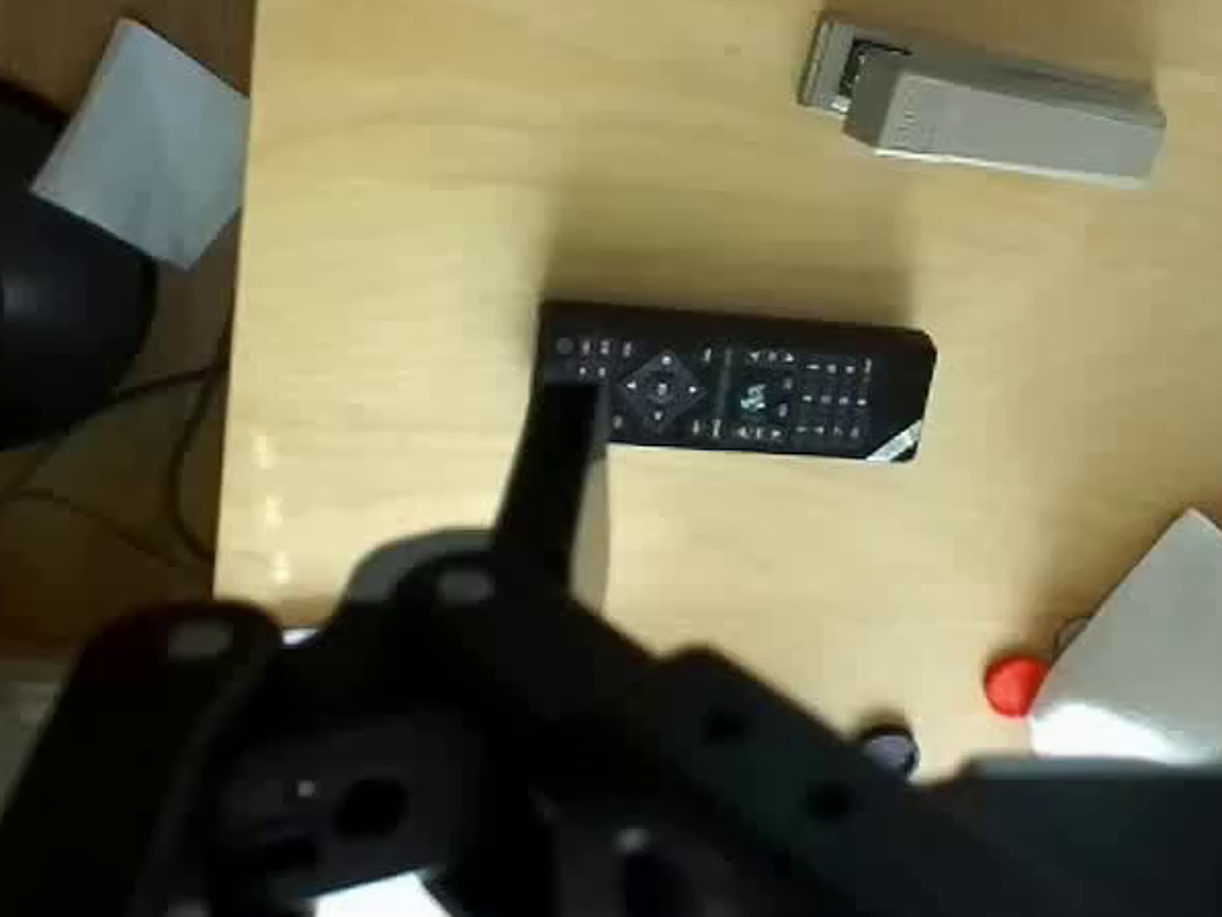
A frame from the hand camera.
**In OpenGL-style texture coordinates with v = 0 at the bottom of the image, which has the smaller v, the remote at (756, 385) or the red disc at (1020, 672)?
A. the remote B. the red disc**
B. the red disc

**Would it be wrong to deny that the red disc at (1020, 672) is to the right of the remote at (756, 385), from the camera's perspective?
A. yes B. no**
A. yes

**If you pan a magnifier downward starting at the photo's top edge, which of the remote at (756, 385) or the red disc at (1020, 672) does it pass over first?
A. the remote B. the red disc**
A. the remote

